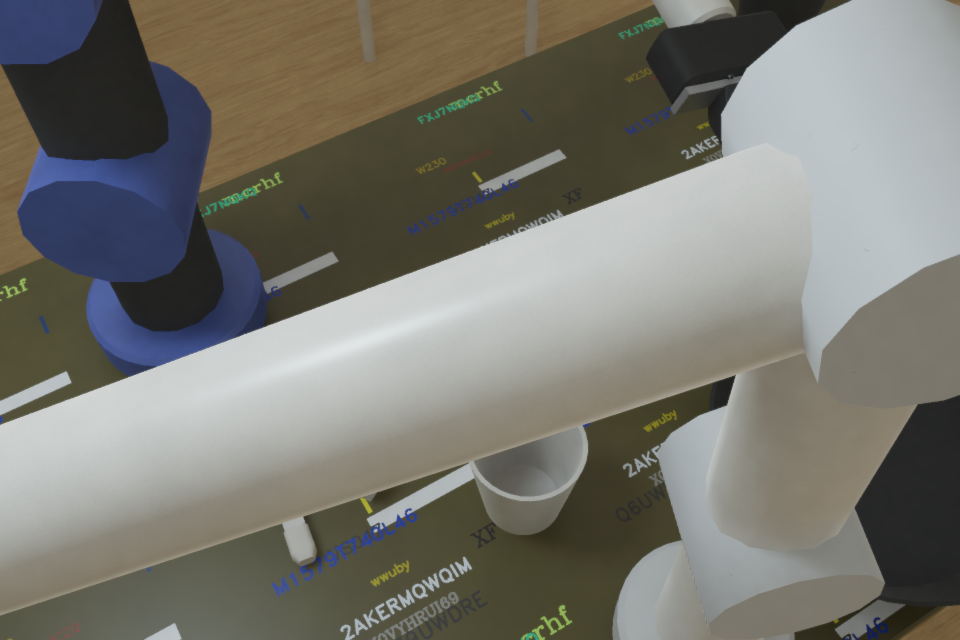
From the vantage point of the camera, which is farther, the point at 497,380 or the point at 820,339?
the point at 497,380

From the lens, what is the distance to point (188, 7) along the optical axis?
2472mm

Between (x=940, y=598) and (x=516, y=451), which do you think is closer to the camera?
(x=940, y=598)

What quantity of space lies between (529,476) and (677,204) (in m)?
0.446

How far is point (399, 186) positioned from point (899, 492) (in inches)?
18.26

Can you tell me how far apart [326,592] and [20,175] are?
180.5 cm

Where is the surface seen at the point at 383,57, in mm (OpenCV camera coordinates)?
(-228, -620, 2367)

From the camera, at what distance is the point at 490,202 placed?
856 mm

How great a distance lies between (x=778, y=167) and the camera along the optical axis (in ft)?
0.913

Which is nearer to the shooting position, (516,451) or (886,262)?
(886,262)

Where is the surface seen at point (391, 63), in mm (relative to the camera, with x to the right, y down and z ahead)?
(-208, -603, 2355)

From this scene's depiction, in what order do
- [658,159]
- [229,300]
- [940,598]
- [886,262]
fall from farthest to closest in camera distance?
[658,159] > [229,300] > [940,598] > [886,262]

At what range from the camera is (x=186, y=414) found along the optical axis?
30.8 cm

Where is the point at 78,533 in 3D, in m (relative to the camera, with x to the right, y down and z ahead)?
(-0.127, 0.068, 0.317)

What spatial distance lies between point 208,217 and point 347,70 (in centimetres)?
157.7

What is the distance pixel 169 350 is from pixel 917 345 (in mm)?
573

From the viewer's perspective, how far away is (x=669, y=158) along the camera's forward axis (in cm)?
88.5

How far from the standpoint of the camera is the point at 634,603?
62.2 cm

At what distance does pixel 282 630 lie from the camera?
0.649 m

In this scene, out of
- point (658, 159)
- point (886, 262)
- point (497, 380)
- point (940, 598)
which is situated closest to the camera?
point (886, 262)

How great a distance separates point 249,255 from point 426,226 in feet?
0.492

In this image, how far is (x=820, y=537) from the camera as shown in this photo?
429 mm

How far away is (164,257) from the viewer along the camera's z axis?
0.640m
